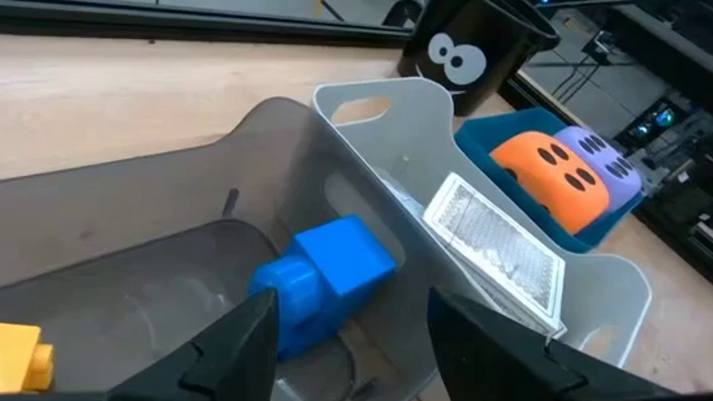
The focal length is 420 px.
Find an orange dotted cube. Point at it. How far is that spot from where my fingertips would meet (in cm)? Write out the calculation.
Where the fingertips would meet: pixel (350, 301), depth: about 11.0 cm
Orange dotted cube: pixel (558, 179), depth: about 28.7 cm
Forward = object depth - fingertip depth = 28.7 - 11.0 = 17.7 cm
Right of the fingertips: about 15.9 cm
Down from the fingertips: about -5.2 cm
Total distance = sqrt(forward^2 + right^2 + down^2) = sqrt(17.7^2 + 15.9^2 + (-5.2)^2) = 24.4 cm
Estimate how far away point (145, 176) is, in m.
0.210
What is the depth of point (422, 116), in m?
0.316
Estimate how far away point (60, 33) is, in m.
0.296
